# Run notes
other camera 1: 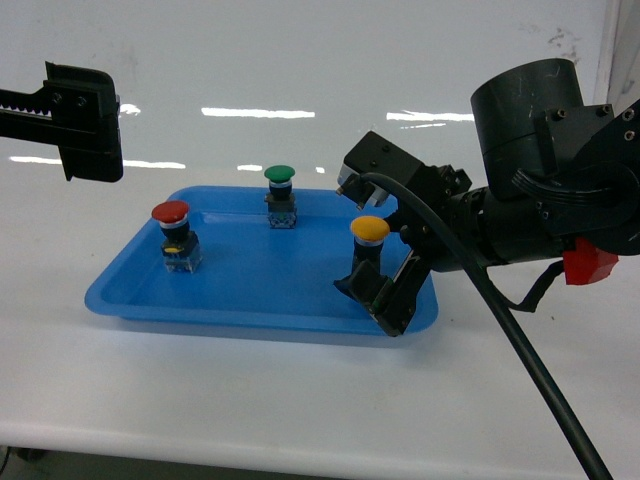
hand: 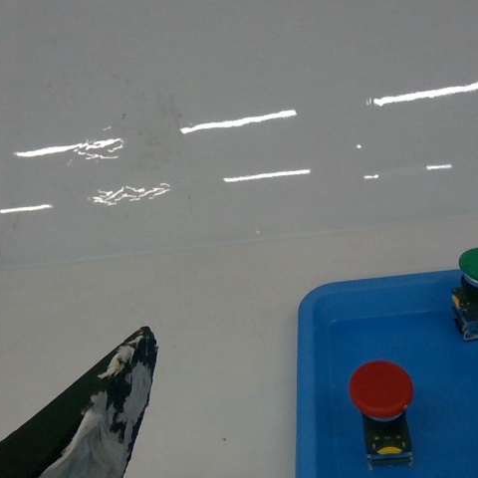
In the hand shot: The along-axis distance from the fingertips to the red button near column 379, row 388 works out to 8.5 centimeters.
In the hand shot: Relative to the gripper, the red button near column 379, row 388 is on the right.
